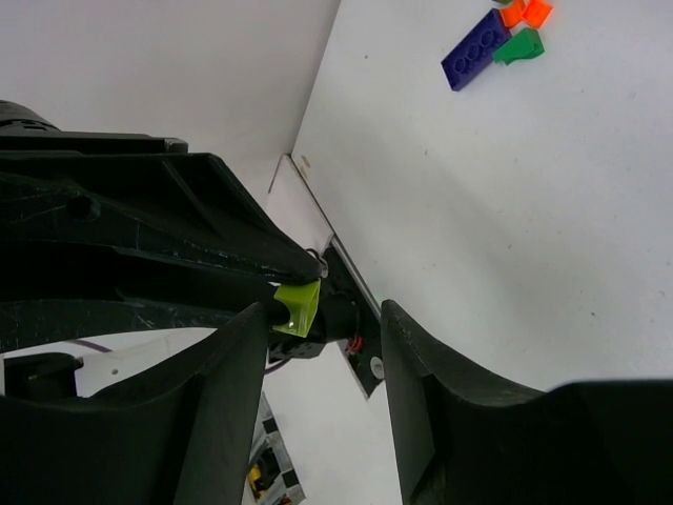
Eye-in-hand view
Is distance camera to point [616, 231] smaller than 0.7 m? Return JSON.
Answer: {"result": true}
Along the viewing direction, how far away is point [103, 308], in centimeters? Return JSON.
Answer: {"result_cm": 15.0}
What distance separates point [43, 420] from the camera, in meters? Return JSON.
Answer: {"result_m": 0.042}
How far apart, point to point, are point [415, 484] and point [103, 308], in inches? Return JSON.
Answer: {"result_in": 4.9}
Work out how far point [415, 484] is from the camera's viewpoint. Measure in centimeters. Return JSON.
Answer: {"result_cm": 8.5}
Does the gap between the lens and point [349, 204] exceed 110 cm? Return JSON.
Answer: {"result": false}
